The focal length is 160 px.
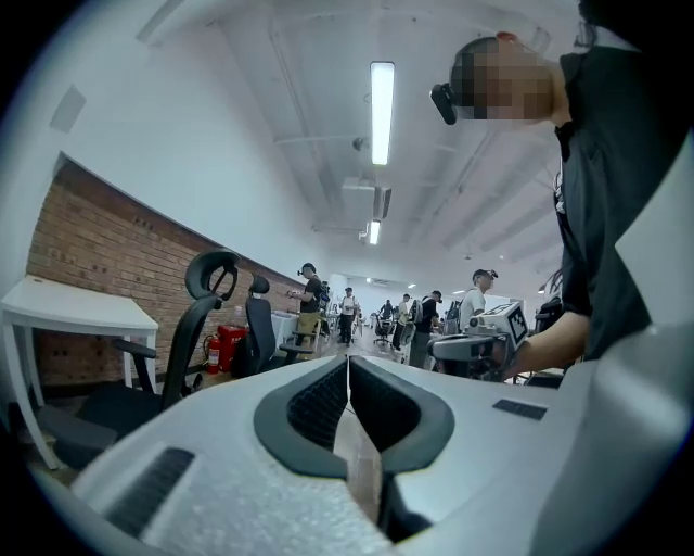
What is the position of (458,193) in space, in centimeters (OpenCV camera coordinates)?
(227.1, -169.7, 278.5)

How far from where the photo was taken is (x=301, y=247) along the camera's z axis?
369.8cm

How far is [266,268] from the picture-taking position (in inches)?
100.59

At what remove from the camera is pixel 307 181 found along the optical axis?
2929 millimetres

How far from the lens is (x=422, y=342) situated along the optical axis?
114.92 inches

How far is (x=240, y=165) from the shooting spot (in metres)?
1.508

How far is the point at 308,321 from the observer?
7.552ft

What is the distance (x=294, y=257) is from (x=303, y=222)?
86.6 centimetres

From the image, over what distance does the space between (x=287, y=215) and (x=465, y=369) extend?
3.237 meters

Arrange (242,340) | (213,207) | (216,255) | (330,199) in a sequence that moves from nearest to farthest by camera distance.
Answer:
(216,255) → (213,207) → (242,340) → (330,199)

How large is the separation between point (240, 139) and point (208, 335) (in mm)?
2285

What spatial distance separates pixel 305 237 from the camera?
3.808 m

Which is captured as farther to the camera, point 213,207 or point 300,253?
point 300,253

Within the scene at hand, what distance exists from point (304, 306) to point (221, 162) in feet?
6.817

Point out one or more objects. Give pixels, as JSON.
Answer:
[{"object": "chair", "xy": [191, 349]}]

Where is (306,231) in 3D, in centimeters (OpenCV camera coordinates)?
(-100.4, -106.9, 380.1)

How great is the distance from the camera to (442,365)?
0.246 meters

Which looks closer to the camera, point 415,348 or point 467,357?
point 467,357
